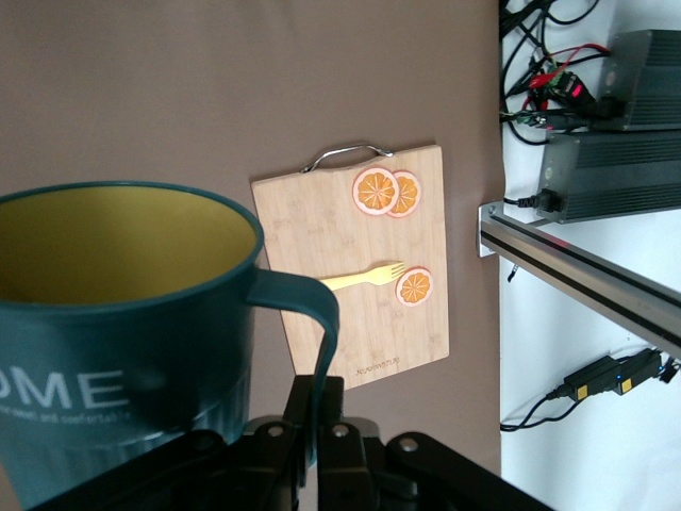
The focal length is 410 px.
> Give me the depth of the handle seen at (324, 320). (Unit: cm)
About 11.6 cm
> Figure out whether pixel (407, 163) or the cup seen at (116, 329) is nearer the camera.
The cup seen at (116, 329)
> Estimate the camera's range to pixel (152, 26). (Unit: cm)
About 39.5 cm
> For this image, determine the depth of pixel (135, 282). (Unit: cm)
About 15.4 cm
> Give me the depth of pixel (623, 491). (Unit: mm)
About 1042 mm
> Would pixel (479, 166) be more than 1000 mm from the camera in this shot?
No
